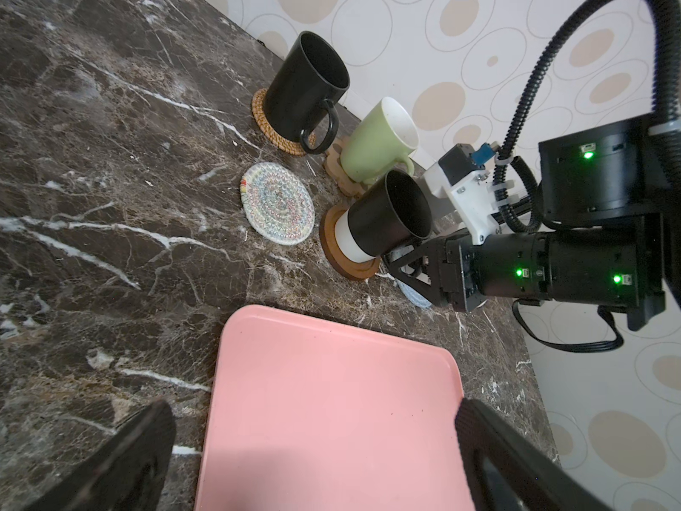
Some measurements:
Is the paw coaster seen at column 335, row 166 at a distance of less than 0.64 metres from the tips of the gripper fingers?
=> yes
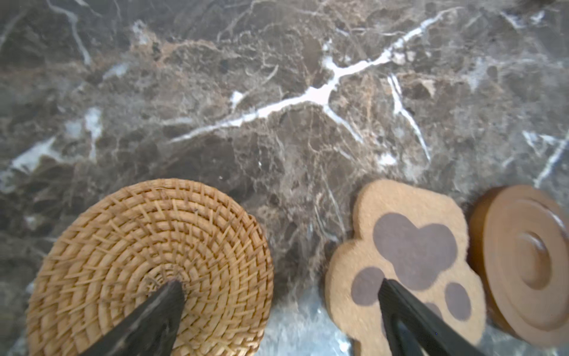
Is the rattan coaster seen at column 147, row 246 at a distance of less than 0.09 metres from the tips of the gripper fingers?
=> yes
